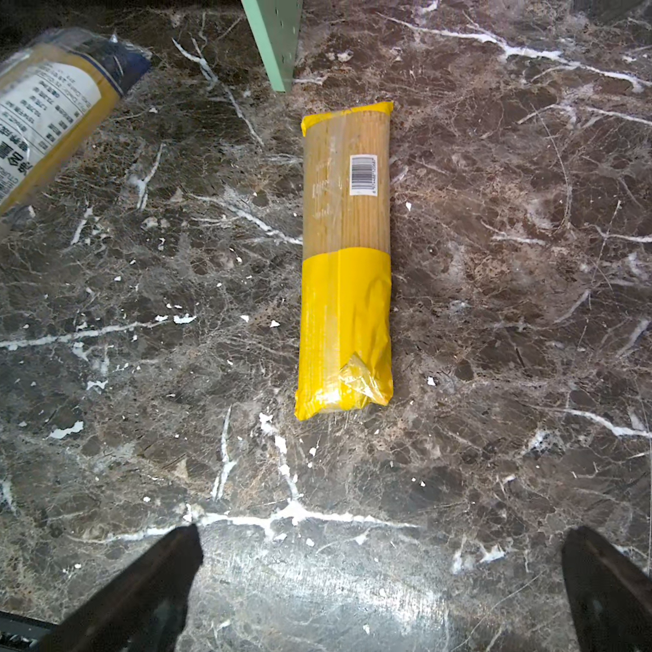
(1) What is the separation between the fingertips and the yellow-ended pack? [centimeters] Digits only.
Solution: 22.8
